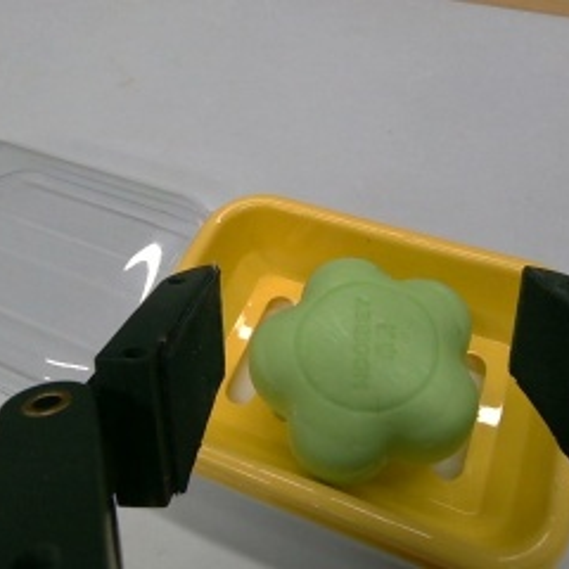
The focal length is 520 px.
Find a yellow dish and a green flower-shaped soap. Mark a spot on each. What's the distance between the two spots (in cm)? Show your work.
Yellow dish: pixel (480, 513), depth ≈ 14.9 cm
Green flower-shaped soap: pixel (361, 375), depth ≈ 13.4 cm
Difference across the image ≈ 5.5 cm
Depth difference = 14.9 − 13.4 = 1.5 cm
Distance = √(difference across the image² + depth difference²) = √(5.5² + 1.5²) = 5.7 cm
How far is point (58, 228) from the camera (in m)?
0.23
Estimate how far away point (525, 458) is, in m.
0.15
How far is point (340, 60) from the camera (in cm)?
28.4
